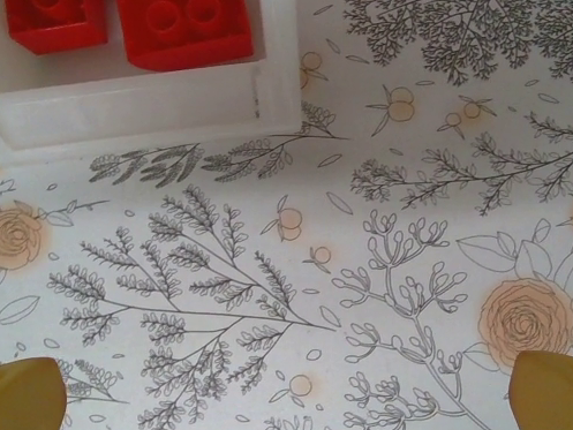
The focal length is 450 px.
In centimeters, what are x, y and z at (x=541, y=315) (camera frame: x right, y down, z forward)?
(10.6, 4.2, 18.8)

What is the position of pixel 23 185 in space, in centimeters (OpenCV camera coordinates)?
(-11.4, -1.3, 19.3)

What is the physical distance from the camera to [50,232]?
0.192 m

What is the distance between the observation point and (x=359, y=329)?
18.9cm

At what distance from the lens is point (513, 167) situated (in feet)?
0.626

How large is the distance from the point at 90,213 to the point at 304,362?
0.111 meters

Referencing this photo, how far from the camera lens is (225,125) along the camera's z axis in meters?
0.161

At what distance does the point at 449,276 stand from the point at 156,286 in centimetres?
12.3

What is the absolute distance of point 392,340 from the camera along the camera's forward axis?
188mm

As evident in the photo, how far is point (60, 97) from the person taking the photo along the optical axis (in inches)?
5.84

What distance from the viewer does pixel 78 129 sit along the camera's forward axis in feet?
0.512

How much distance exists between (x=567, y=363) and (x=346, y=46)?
5.96 inches

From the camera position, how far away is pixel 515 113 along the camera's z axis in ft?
0.629

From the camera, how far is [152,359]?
0.621ft

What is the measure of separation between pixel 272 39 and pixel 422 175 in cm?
9.0

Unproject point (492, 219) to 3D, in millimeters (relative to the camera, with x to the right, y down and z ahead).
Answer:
(87, 2, 190)

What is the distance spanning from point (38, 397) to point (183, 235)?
0.358ft

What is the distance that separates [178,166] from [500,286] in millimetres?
146
